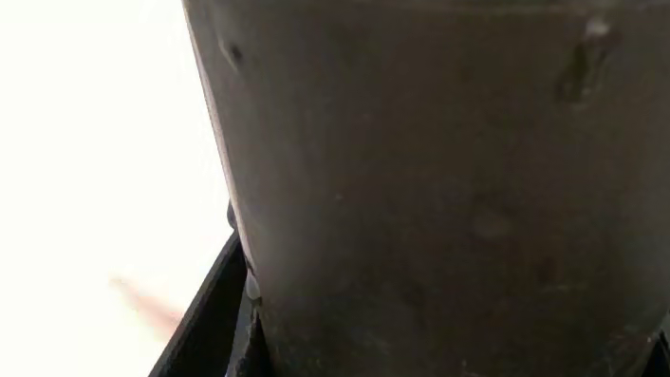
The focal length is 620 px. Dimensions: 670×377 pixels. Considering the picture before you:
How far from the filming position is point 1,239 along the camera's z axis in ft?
1.13

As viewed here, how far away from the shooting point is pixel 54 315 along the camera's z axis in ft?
0.98

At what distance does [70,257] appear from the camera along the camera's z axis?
13.16 inches

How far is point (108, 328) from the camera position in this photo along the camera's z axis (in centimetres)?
29.3

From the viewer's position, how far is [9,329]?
292mm
